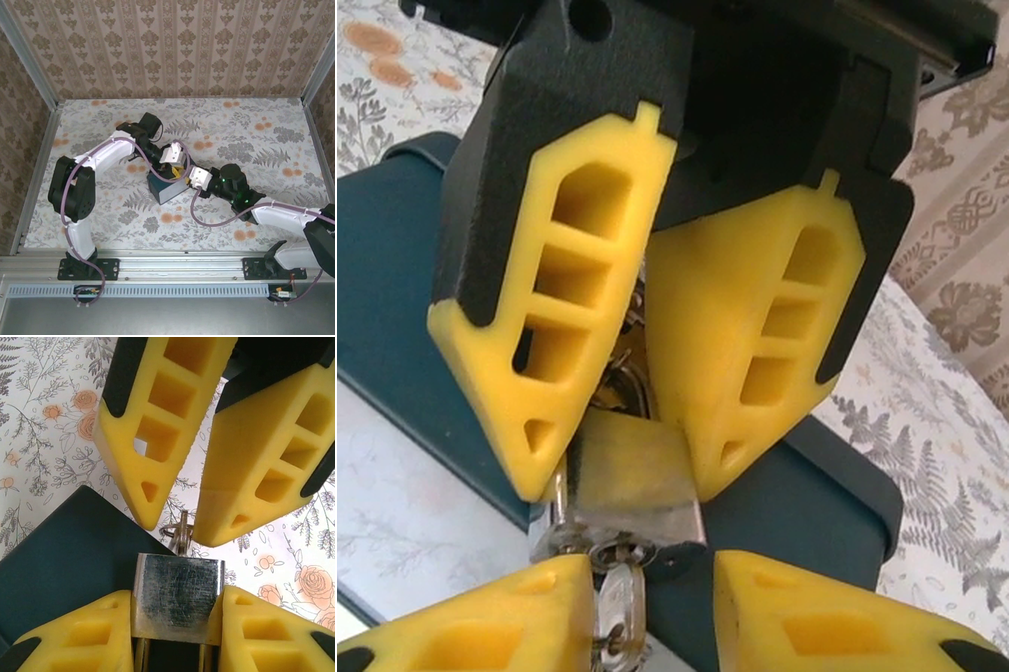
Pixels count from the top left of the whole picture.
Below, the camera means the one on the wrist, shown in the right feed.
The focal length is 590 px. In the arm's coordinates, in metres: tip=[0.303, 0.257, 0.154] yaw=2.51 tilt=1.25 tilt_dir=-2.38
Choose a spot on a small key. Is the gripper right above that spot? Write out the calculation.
Small key: pixel (621, 610)
Going straight down, the gripper lands at: (646, 588)
Error right in the image ≈ -0.003 m
Error up in the image ≈ -0.004 m
Image right, in the arm's axes = (cos(yaw), sin(yaw)) = (cos(2.51), sin(2.51)) = (-0.807, 0.590)
Image up, in the arm's axes = (-sin(yaw), cos(yaw)) = (-0.590, -0.807)
Move = error right × image right + error up × image up = -0.003 × (-0.807, 0.590) + (-0.004) × (-0.590, -0.807) = (0.005, 0.001) m
New position = tip + move = (0.303, 0.257) + (0.005, 0.001) = (0.308, 0.258) m
Distance to move = √(0.005² + 0.001²) = 0.005 m
Lined up (within 0.02 m)? 0.005 < 0.02, so yes
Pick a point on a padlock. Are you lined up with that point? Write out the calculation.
Padlock: pixel (641, 470)
Going straight down, the gripper lands at: (646, 588)
Error right in the image ≈ -0.003 m
Error up in the image ≈ 0.019 m
Image right, in the arm's axes = (cos(yaw), sin(yaw)) = (cos(2.51), sin(2.51)) = (-0.807, 0.590)
Image up, in the arm's axes = (-sin(yaw), cos(yaw)) = (-0.590, -0.807)
Move = error right × image right + error up × image up = -0.003 × (-0.807, 0.590) + 0.019 × (-0.590, -0.807) = (-0.009, -0.017) m
New position = tip + move = (0.303, 0.257) + (-0.009, -0.017) = (0.294, 0.240) m
Distance to move = √((-0.009)² + (-0.017)²) = 0.019 m
Lined up (within 0.02 m)? 0.019 < 0.02, so yes
